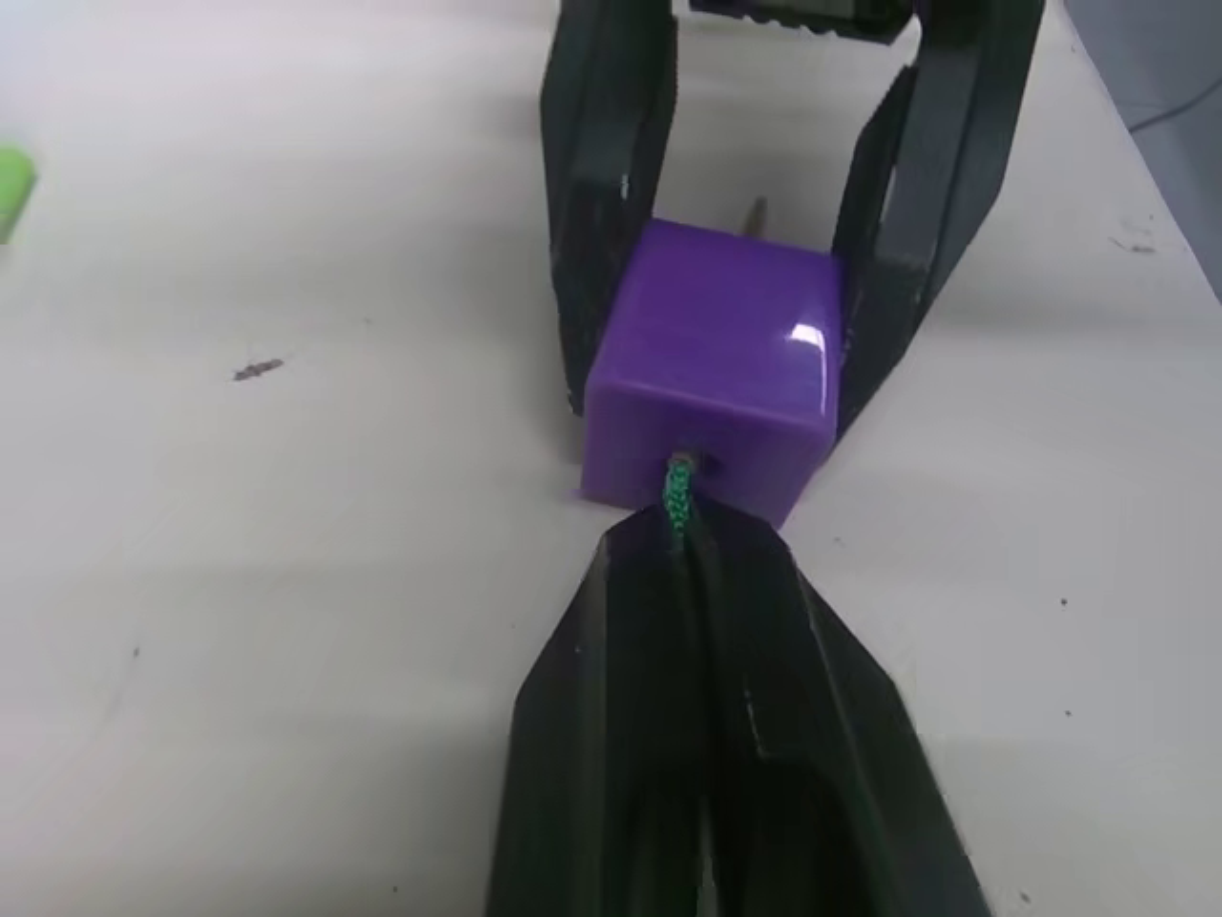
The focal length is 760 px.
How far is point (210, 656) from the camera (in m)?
0.098
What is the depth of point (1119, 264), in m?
0.139
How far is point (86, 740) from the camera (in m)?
0.092
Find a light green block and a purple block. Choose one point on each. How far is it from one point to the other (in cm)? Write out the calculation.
Light green block: pixel (10, 209), depth ~ 13.5 cm
Purple block: pixel (718, 354), depth ~ 9.3 cm
Difference across the image ~ 12.7 cm
Depth difference = 13.5 - 9.3 = 4.2 cm
Distance = sqrt(difference across the image**2 + depth difference**2) = sqrt(12.7**2 + 4.2**2) = 13.4 cm
